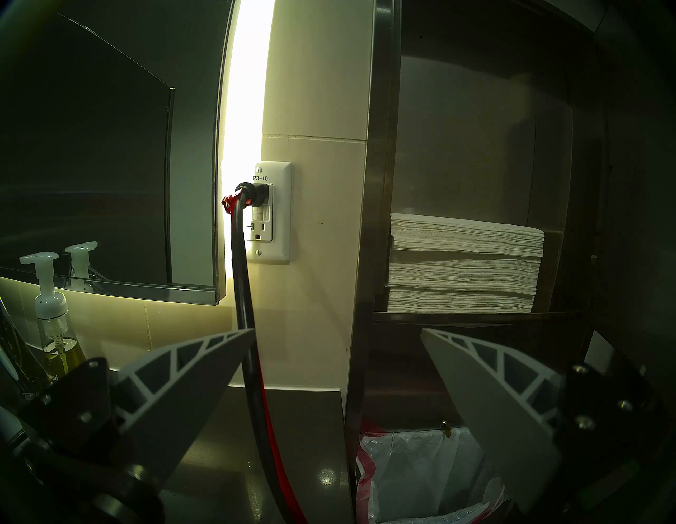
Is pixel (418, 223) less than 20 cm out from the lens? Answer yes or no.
No.
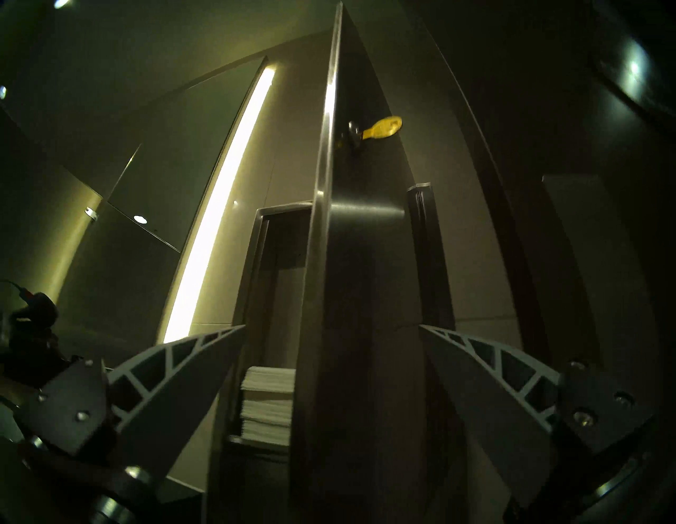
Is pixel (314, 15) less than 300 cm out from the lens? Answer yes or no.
Yes.
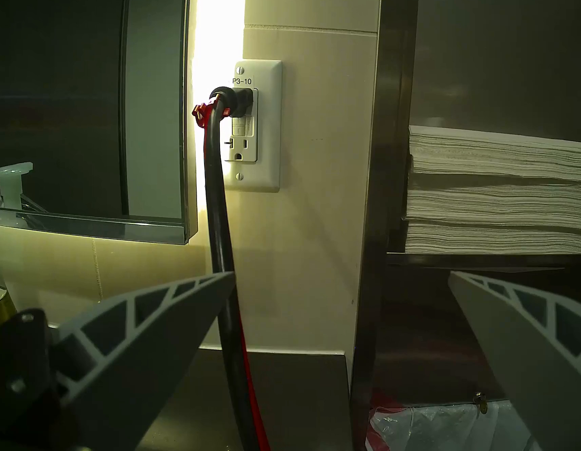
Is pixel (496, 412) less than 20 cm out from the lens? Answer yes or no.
No.
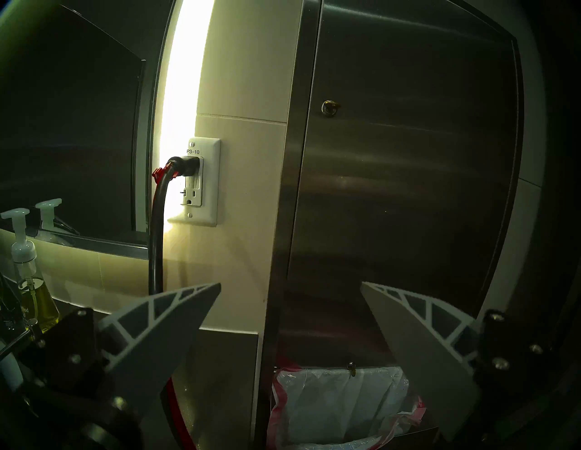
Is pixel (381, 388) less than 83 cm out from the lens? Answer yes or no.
Yes.
